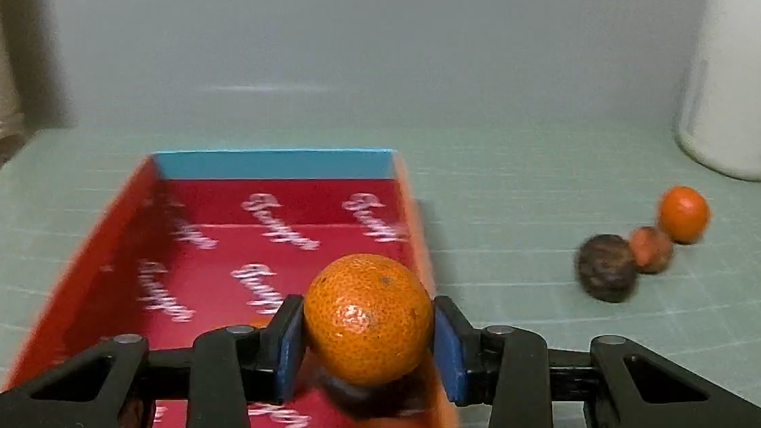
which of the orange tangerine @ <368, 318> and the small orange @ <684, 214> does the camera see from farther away small orange
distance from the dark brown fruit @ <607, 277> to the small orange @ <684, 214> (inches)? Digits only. 3.8
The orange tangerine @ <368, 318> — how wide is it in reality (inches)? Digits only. 1.3
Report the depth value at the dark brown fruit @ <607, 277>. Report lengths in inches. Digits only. 10.7
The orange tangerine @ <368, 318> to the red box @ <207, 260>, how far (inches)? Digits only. 8.3
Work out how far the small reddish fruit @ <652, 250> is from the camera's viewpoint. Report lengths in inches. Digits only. 11.4
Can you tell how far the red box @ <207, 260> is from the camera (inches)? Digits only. 12.1
